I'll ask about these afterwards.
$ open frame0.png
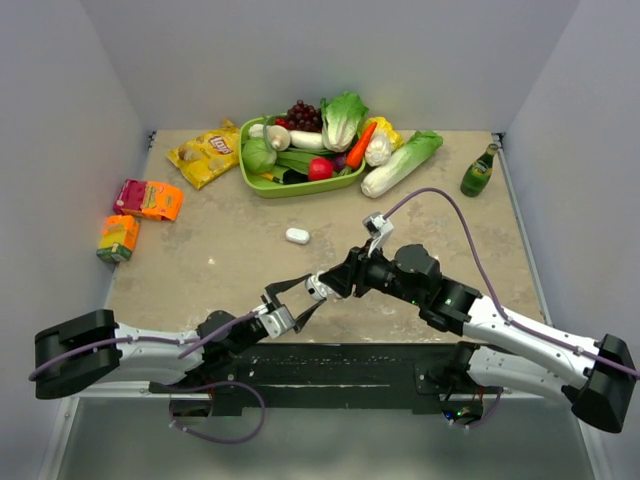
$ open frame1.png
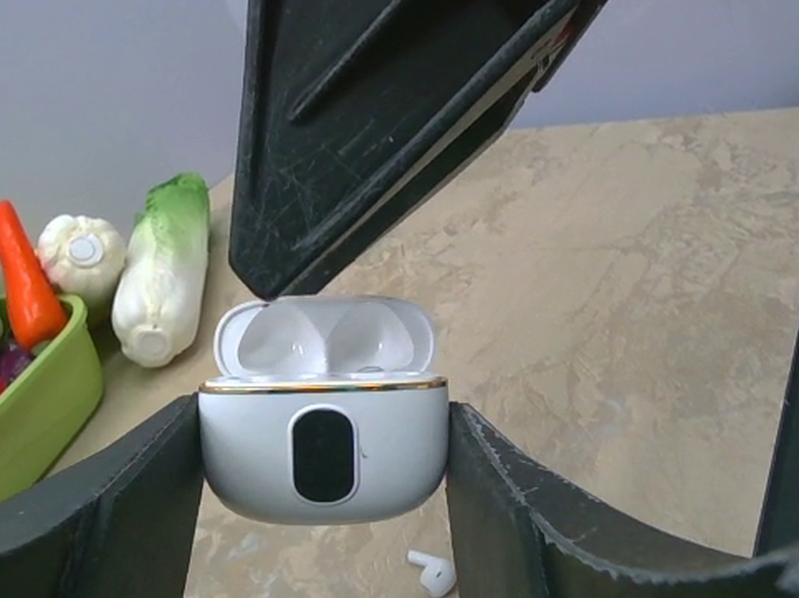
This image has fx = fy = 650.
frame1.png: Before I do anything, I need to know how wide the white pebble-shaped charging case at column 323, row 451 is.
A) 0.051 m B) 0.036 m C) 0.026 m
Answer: A) 0.051 m
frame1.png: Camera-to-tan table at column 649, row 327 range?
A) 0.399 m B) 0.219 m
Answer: A) 0.399 m
